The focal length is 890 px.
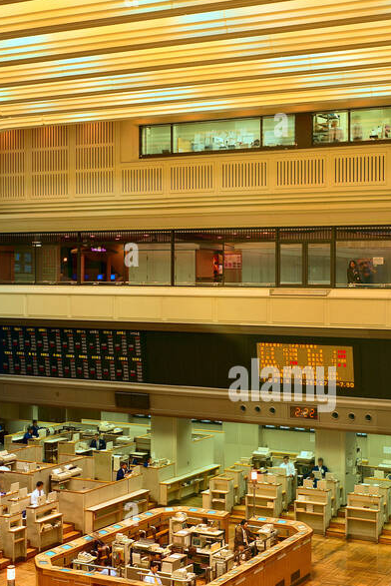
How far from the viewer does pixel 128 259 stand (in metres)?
20.7

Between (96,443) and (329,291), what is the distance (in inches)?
277

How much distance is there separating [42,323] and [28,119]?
459cm

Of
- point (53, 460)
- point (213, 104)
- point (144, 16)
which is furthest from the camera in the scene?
point (53, 460)

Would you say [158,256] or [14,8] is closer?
[14,8]

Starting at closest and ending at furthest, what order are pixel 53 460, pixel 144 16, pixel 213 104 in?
pixel 144 16 < pixel 213 104 < pixel 53 460

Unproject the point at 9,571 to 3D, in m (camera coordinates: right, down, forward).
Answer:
(-2.47, 3.67, 11.62)

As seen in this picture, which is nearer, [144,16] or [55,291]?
[144,16]

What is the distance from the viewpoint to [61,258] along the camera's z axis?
71.2 ft

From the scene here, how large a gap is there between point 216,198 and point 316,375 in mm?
4430

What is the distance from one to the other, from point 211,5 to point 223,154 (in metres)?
9.05

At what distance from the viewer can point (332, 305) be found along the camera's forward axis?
683 inches

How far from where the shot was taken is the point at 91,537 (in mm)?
14483

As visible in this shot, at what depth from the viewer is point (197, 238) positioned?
1974 cm

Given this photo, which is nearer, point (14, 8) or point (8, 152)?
point (14, 8)

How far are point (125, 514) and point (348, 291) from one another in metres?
6.42

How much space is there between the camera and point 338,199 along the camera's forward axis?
17.7 meters

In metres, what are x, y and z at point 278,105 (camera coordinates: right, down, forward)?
(1.61, -3.50, 17.51)

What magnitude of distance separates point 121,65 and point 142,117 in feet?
16.2

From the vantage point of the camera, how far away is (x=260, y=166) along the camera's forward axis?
18.7 m

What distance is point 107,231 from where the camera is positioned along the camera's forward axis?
20874 millimetres

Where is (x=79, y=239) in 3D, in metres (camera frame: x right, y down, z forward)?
(-2.67, -1.19, 21.51)

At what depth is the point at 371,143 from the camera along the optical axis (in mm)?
17453
